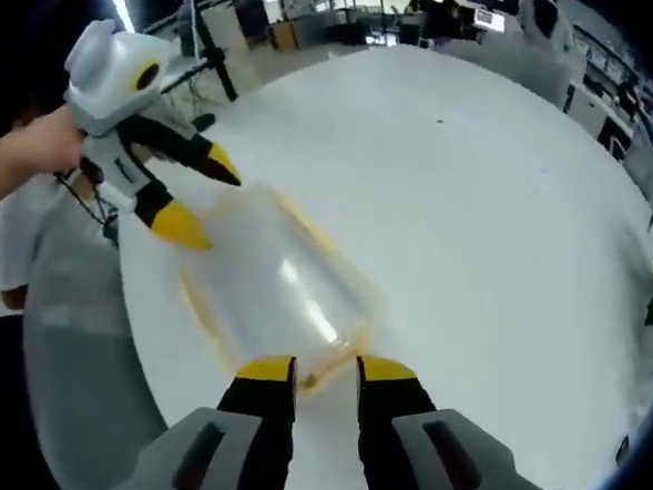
which is deeper the spot at (332, 238) or the spot at (324, 141) Answer: Of the spot at (332, 238) and the spot at (324, 141), the more distant from the viewpoint is the spot at (324, 141).
which is deeper the spot at (187, 200) or the container at pixel (276, 288) Answer: Of the spot at (187, 200) and the container at pixel (276, 288), the more distant from the viewpoint is the spot at (187, 200).
which is deeper the spot at (375, 304) or the spot at (346, 185) Answer: Of the spot at (375, 304) and the spot at (346, 185), the more distant from the viewpoint is the spot at (346, 185).
which is deeper the spot at (246, 332) or the spot at (200, 155) Answer: Of the spot at (246, 332) and the spot at (200, 155), the more distant from the viewpoint is the spot at (246, 332).
What distance is there between the spot at (200, 155) and the spot at (375, 304) (cm)? No need to be exact. Answer: The spot at (200, 155) and the spot at (375, 304) are 21 centimetres apart.
